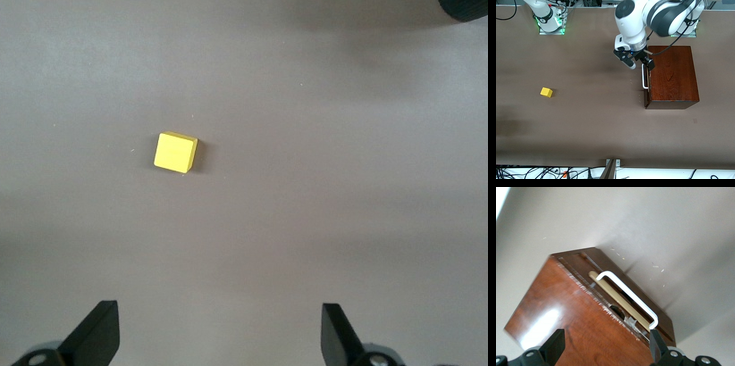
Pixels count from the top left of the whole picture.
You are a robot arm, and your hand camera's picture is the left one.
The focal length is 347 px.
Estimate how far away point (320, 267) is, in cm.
58.8
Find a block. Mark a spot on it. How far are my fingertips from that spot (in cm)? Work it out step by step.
Where the fingertips would meet: at (223, 311), depth ≈ 16.4 cm
Block: at (175, 152), depth ≈ 50.4 cm
Forward = object depth - fingertip depth = 50.4 - 16.4 = 34.0 cm
Right of the fingertips ≈ -9.2 cm
Down from the fingertips ≈ -10.9 cm
Straight-line distance = √(forward² + right² + down²) = √(34.0² + (-9.2)² + (-10.9)²) = 36.9 cm
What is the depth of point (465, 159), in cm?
54.1
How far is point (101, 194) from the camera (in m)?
0.573
